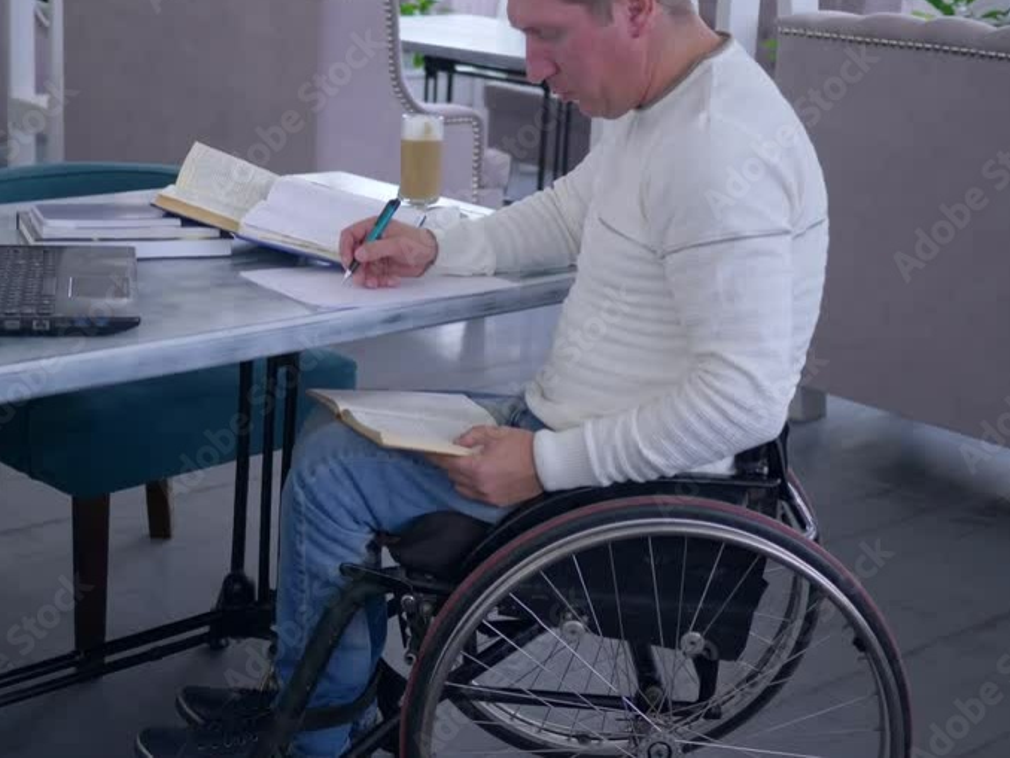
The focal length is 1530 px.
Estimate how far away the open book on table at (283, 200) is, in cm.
189.5
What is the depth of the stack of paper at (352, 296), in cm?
167.6
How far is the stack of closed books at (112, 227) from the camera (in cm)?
181.7
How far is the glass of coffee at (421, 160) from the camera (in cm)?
222.1
